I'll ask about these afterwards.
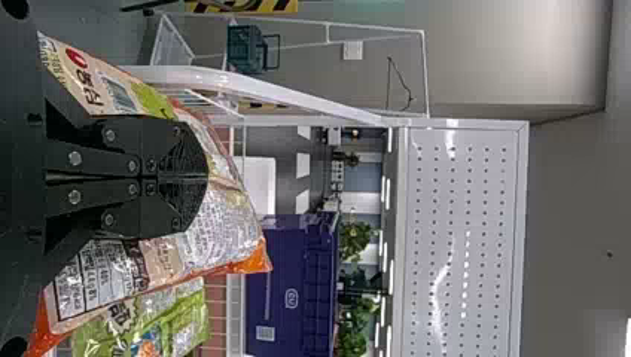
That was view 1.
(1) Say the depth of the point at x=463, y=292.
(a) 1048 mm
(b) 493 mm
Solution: b
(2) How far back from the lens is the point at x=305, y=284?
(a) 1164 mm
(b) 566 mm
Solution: a
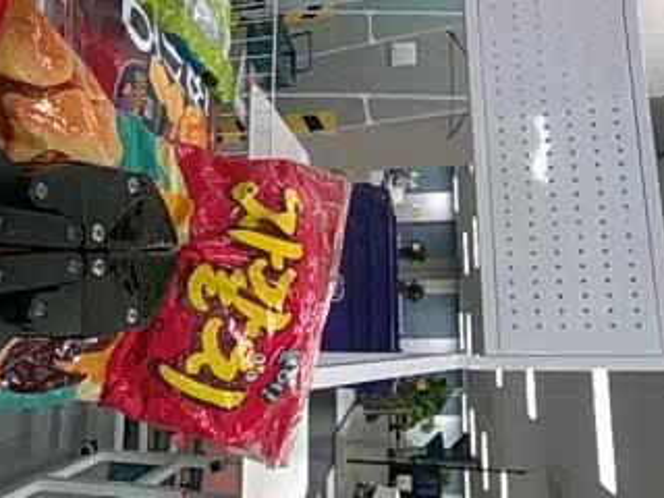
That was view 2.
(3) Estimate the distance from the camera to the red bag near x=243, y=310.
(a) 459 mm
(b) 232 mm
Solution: b
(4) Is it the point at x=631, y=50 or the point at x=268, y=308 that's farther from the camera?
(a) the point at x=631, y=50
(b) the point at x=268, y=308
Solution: a
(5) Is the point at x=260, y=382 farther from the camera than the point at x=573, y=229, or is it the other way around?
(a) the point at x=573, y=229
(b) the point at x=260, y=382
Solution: a
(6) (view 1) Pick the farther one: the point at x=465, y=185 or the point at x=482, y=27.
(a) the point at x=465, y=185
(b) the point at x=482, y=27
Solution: b
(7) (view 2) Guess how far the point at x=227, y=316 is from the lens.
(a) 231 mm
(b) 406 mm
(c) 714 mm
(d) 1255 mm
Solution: a
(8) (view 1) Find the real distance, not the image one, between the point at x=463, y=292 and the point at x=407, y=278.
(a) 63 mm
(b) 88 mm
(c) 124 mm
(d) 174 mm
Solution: b
